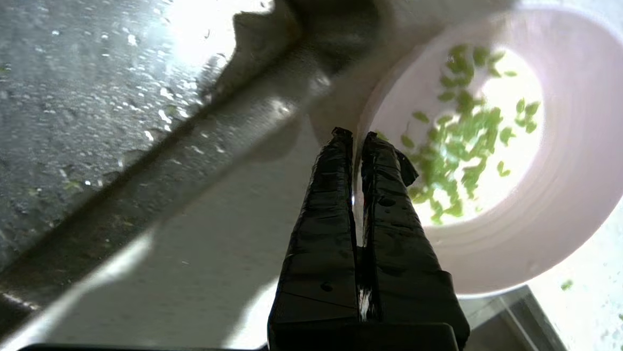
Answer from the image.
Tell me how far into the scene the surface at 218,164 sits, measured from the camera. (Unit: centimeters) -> ~17.3cm
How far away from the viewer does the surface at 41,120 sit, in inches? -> ~6.5in
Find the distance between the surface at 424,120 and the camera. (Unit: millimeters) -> ~157mm
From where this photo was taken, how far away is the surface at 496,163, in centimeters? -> ~17.0cm
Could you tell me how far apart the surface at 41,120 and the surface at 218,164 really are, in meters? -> ~0.083m
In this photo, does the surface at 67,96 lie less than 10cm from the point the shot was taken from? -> no
